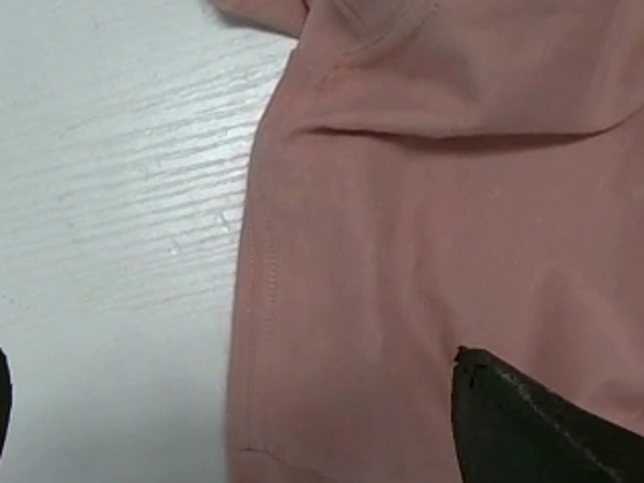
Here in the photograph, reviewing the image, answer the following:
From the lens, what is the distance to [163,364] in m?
0.258

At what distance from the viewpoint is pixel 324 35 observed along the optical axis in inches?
9.23

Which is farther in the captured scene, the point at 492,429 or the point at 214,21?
the point at 214,21

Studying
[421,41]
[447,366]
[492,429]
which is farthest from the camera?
[447,366]

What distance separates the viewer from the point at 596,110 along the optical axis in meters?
0.256

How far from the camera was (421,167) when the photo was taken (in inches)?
9.76

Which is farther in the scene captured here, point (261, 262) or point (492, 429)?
point (261, 262)

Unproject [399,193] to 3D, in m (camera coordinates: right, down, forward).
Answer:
(0.023, -0.014, 0.247)

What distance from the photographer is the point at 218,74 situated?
26.2cm

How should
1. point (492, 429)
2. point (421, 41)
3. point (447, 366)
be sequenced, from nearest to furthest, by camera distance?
point (492, 429), point (421, 41), point (447, 366)

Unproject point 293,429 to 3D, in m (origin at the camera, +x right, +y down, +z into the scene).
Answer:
(-0.009, 0.059, 0.250)

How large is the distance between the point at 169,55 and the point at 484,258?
4.75 inches

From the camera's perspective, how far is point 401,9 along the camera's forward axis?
0.690 feet

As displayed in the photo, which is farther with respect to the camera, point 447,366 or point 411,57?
point 447,366

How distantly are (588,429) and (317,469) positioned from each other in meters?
0.159

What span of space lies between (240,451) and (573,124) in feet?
0.477

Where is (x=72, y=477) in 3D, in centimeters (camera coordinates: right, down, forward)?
(-8.3, 7.9, 25.6)

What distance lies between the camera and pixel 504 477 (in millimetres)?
117

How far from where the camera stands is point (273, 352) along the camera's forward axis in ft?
0.831

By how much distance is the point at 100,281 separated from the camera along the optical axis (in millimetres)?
259

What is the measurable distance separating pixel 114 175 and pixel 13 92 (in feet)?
0.147

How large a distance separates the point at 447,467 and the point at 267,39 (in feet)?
0.491
